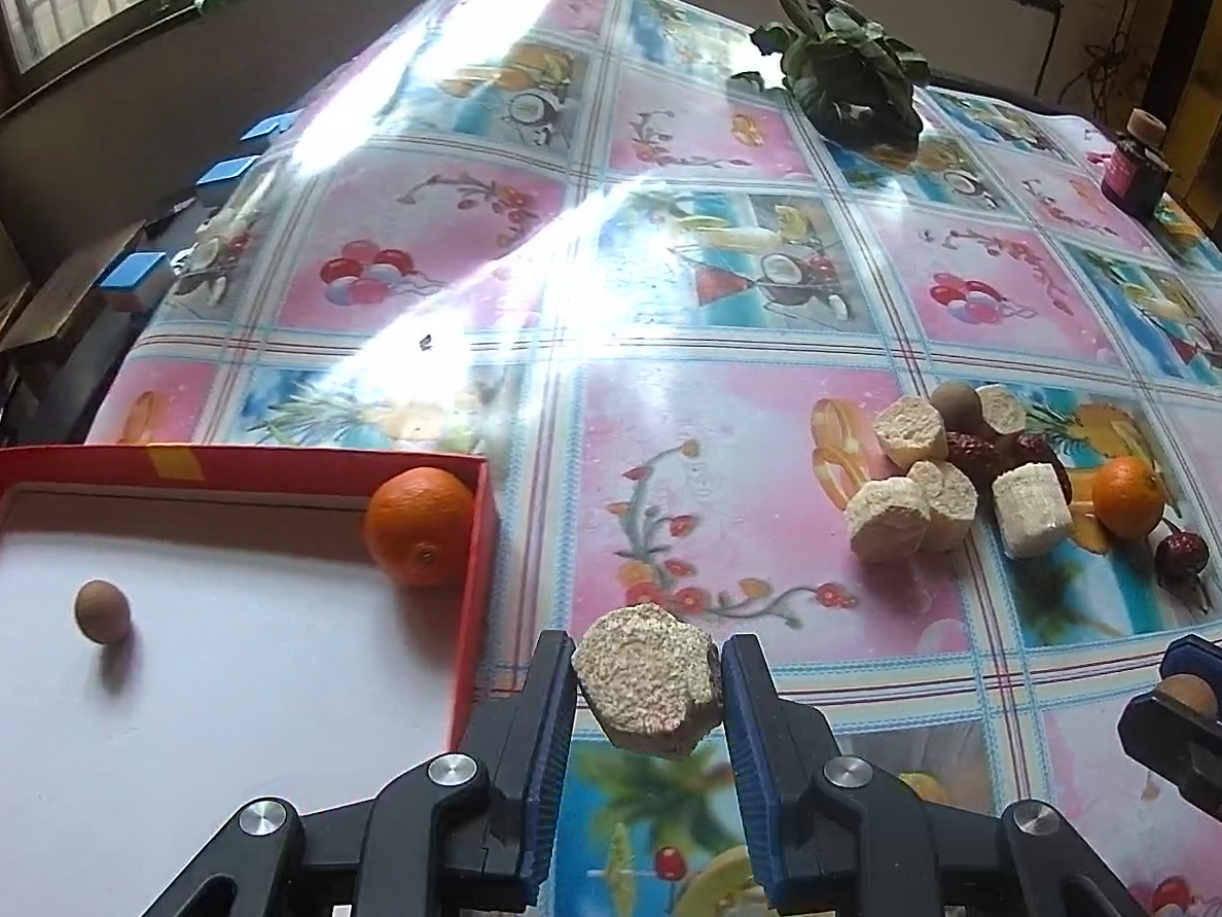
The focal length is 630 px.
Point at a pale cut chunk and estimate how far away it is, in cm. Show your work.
Position in the image: (645, 693)
Edges: (629, 606), (674, 758)
Apparent size = √((674 − 629)² + (758 − 606)²) = 159 px
Real size ≈ 3.0 cm
Depth = focal length × real size / apparent size = 630 × 3.0 / 159 = 11.9 cm
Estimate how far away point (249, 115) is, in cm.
99.1
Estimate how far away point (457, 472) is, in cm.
18.3
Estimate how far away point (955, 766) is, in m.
0.160
